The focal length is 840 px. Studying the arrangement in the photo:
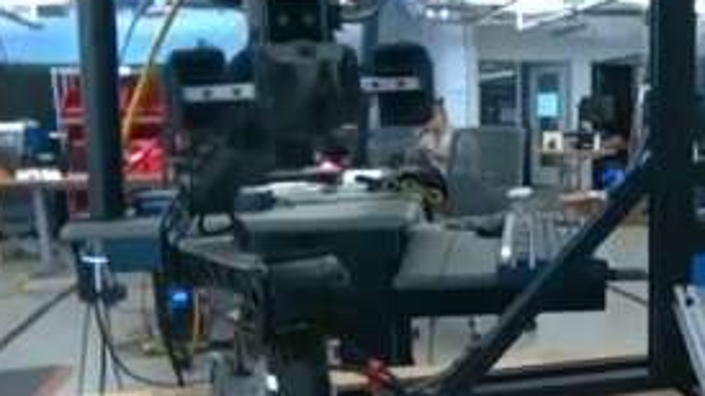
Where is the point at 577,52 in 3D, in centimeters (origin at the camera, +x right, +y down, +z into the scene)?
(148.8, -96.7, 551.1)

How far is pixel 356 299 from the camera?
1.25 metres

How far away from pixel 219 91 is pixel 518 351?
0.51 metres

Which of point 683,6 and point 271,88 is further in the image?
point 683,6

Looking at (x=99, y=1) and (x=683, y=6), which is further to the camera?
(x=99, y=1)

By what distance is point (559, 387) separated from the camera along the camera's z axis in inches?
32.81

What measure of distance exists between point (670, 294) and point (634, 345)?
0.15 m

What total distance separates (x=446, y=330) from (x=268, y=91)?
2.336 feet

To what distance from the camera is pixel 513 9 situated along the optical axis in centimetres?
552.8

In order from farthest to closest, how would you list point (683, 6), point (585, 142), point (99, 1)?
point (585, 142) → point (99, 1) → point (683, 6)

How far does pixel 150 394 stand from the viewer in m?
0.93

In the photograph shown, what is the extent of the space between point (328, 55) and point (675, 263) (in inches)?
17.09

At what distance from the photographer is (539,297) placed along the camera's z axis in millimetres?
865

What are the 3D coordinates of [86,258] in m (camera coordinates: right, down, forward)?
(-0.385, 0.095, 1.341)

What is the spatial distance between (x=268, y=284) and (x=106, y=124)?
65.2cm

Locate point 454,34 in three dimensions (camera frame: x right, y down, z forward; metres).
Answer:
(0.681, -1.059, 5.617)

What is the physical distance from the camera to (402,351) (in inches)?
49.52

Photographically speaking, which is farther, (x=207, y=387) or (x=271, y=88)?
(x=207, y=387)

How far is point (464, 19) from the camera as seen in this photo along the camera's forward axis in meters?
5.59

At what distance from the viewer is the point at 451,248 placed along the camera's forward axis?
1458 mm

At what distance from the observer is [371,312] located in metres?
1.25

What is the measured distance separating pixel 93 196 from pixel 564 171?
4.37 meters

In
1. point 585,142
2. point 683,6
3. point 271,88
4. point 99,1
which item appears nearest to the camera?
point 271,88
